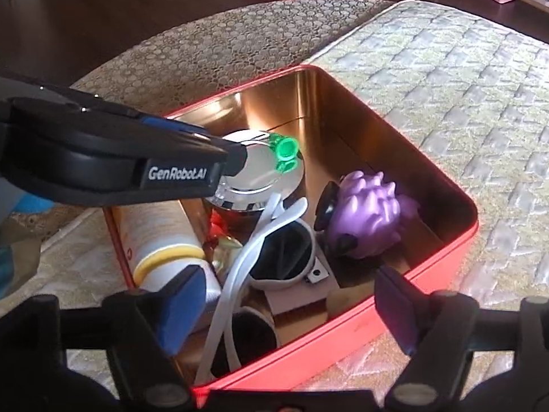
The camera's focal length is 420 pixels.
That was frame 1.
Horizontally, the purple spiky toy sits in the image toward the right.
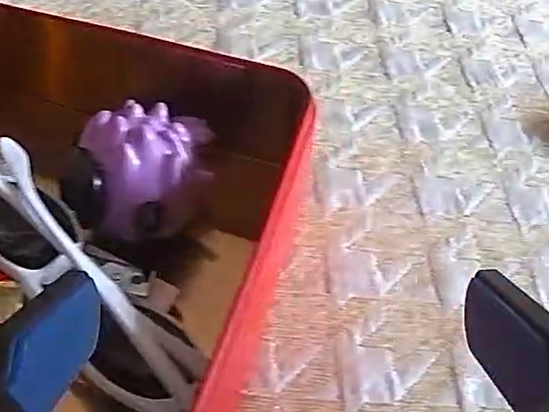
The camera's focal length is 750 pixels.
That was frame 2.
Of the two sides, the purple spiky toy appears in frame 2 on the left.
